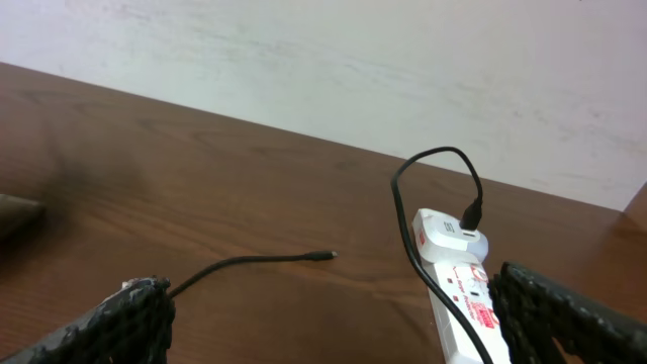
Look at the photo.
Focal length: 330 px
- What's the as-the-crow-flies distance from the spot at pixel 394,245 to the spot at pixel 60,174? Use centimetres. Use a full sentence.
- The direct distance between the spot at pixel 394,245 and the spot at pixel 60,174 works out to 40cm.
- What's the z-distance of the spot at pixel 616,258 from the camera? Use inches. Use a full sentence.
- Seen from the camera, the spot at pixel 616,258 lies at a depth of 19in.
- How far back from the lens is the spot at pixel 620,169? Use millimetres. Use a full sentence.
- From the viewpoint of this photo, the spot at pixel 620,169 is 590mm away.
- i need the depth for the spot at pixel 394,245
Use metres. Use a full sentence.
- The distance from the camera to the spot at pixel 394,245 is 0.39m.
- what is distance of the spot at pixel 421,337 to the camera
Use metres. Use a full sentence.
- The distance from the camera to the spot at pixel 421,337 is 0.28m.
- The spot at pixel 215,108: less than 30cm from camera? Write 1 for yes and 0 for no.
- 0
